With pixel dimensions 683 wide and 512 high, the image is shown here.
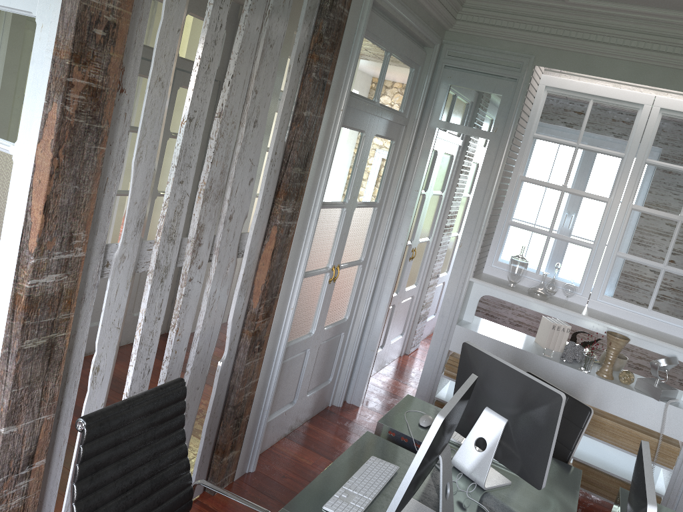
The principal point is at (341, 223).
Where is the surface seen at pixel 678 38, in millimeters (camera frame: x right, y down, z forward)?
(1934, -1060, 3388)

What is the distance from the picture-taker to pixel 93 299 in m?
1.94

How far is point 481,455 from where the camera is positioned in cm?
234

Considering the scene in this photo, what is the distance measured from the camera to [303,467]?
136 inches

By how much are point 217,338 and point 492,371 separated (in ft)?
3.99

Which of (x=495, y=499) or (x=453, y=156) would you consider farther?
(x=453, y=156)

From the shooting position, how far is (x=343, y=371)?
14.1 ft

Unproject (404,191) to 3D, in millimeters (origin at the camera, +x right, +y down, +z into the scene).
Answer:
(448, -223, 4193)

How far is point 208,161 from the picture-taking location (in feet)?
7.46

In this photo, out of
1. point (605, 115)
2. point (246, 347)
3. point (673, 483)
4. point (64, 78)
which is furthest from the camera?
point (605, 115)

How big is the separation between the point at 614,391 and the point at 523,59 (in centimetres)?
218

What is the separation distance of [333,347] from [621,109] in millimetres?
2508

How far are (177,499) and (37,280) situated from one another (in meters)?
0.86

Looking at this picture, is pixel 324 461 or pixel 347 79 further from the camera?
pixel 324 461

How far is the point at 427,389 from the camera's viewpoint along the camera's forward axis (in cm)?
418

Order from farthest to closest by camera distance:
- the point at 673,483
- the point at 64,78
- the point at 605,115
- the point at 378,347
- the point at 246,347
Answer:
the point at 378,347 → the point at 605,115 → the point at 673,483 → the point at 246,347 → the point at 64,78

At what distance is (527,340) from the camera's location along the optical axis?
416cm

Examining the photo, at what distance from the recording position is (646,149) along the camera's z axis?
12.6ft

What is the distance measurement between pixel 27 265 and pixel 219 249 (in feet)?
3.03

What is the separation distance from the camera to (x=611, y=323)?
369 centimetres

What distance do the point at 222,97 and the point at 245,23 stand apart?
289 mm

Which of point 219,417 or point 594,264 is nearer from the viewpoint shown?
point 219,417

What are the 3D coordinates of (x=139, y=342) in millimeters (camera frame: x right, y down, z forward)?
(-758, 447, 2212)
